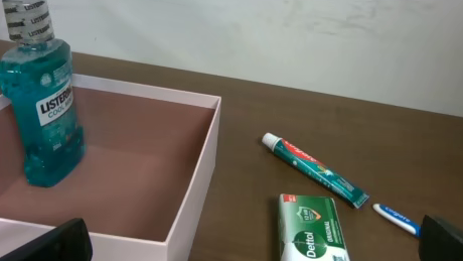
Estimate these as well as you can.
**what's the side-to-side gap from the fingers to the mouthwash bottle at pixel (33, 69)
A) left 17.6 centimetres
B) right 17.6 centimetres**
A

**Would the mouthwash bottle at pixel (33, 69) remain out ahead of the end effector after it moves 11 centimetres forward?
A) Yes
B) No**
A

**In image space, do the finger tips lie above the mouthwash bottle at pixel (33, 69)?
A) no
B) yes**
A

